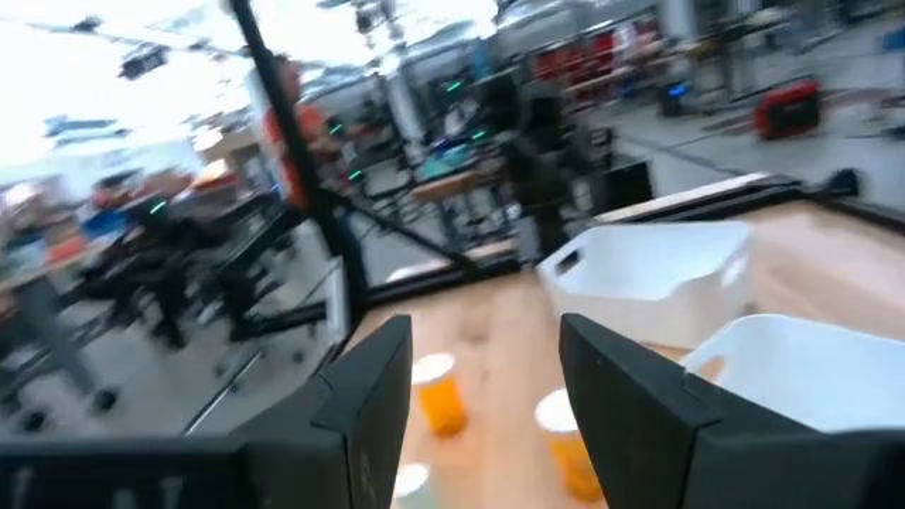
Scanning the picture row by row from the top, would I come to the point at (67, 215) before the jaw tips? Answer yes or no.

Yes.

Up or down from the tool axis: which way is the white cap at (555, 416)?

Down.

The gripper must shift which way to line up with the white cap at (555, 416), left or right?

Right.

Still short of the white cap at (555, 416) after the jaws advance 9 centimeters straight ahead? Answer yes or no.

Yes.

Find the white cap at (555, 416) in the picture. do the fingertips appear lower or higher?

Higher.

